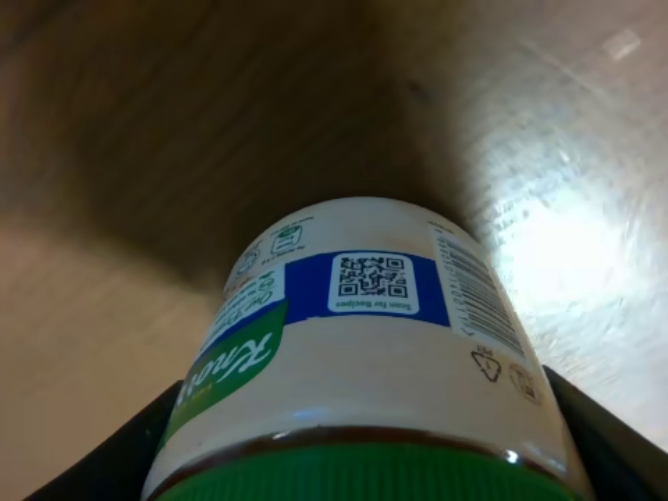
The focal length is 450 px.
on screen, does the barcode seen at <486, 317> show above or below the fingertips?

above

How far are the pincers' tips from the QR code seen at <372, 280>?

42 millimeters

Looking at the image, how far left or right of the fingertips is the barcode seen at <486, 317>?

right 20 millimeters

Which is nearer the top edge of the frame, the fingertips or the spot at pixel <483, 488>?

the fingertips

